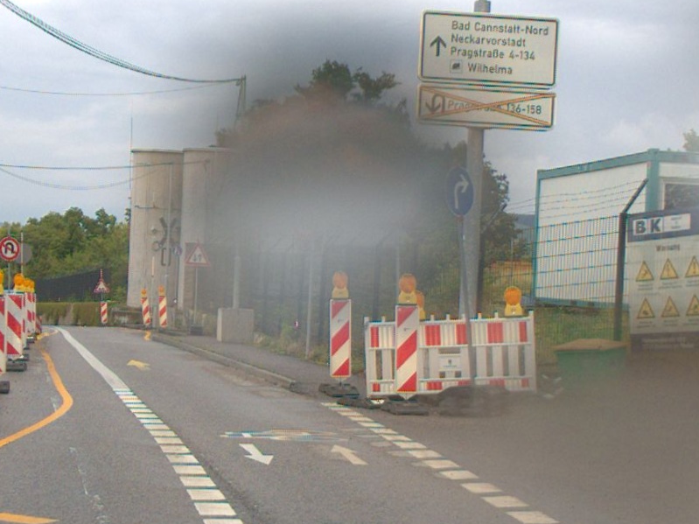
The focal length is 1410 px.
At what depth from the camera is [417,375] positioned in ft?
58.2

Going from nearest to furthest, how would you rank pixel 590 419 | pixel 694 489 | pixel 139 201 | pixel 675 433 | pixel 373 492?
pixel 373 492 < pixel 694 489 < pixel 675 433 < pixel 590 419 < pixel 139 201

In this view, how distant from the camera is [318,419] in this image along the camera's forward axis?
634 inches

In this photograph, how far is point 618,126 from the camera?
19.4 m

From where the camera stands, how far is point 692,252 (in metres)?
18.2

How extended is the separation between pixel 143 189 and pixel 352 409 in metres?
59.1

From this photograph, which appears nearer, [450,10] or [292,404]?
[292,404]

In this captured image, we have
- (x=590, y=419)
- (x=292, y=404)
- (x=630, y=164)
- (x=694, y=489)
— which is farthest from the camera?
(x=630, y=164)

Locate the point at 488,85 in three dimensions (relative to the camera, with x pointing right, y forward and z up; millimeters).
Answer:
(1850, 19418, 2271)

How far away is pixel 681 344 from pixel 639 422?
3499 mm

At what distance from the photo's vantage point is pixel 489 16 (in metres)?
19.4

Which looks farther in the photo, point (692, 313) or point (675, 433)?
point (692, 313)

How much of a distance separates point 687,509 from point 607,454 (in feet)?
10.5

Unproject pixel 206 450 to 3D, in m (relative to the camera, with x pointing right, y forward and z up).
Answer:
(-1.30, 12.77, -1.63)

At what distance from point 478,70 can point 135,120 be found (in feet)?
192

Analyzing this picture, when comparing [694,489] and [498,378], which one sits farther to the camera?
[498,378]

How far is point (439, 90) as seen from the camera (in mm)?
19287

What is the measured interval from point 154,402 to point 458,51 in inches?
239

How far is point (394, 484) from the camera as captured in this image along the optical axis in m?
11.0

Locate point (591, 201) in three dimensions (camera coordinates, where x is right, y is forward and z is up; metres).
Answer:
(4.81, 29.09, 1.16)

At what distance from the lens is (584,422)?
1555cm

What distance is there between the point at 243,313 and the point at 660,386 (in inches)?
799

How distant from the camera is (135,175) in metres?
75.7
